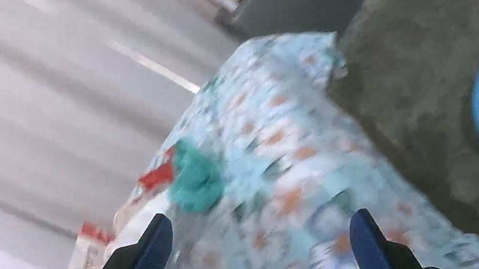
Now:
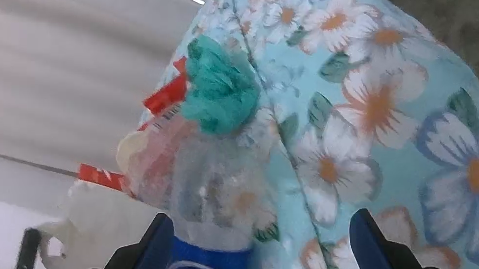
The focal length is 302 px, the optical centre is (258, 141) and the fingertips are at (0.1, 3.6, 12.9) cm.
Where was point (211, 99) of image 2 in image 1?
[189, 189]
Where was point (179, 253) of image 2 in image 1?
out of view
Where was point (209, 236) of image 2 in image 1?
out of view
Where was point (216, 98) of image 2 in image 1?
[193, 188]
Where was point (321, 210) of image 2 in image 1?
[254, 265]
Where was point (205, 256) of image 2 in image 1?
out of view
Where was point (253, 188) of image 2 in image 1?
[214, 250]
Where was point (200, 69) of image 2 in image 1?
[182, 166]
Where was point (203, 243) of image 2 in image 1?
out of view
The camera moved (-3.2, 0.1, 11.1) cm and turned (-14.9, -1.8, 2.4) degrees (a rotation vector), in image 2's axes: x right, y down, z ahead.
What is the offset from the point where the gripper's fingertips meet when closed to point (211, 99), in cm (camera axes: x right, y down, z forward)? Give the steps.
In image 1: (189, 189)
Lens distortion: too large to triangulate
Estimated depth ≈ 23.9 cm
Right of the camera = (x - centre x) * depth / focal length = (211 - 258) * 23.9 / 302 = -3.7 cm
Down from the camera = (y - centre y) * depth / focal length = (99 - 141) * 23.9 / 302 = -3.3 cm
Offset = (right, down, depth) - fingertips = (-3.7, -3.3, 23.9) - (0.1, 3.6, 12.9) = (-3.8, -6.9, 11.0) cm
Between the fingers? no
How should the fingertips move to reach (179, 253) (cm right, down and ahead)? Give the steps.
In image 1: out of view, so can't triangulate
Estimated depth ≈ 18.9 cm
Right of the camera ≈ -5.3 cm
Down from the camera ≈ 7.5 cm
Offset = (right, down, depth) - fingertips = (-5.3, 7.5, 18.9) - (0.1, 3.6, 12.9) = (-5.4, 3.9, 6.0) cm
Between the fingers? no
